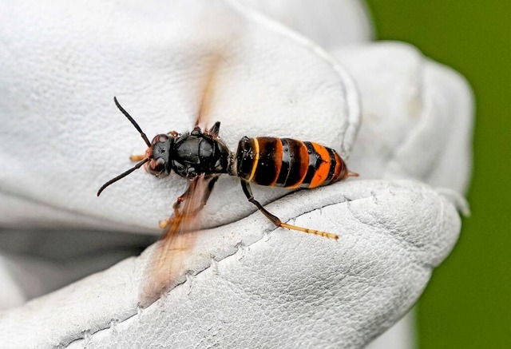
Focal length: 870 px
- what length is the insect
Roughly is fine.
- ~1 inch
